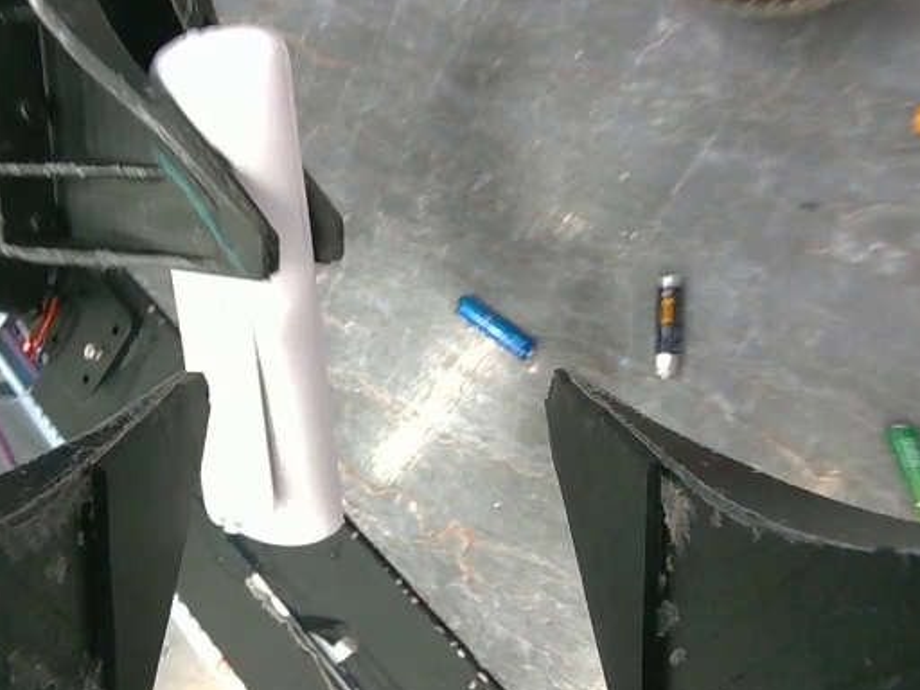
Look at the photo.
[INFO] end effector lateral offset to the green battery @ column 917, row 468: 7.7 inches to the right
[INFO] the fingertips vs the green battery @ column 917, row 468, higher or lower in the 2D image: higher
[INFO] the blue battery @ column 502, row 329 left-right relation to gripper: right
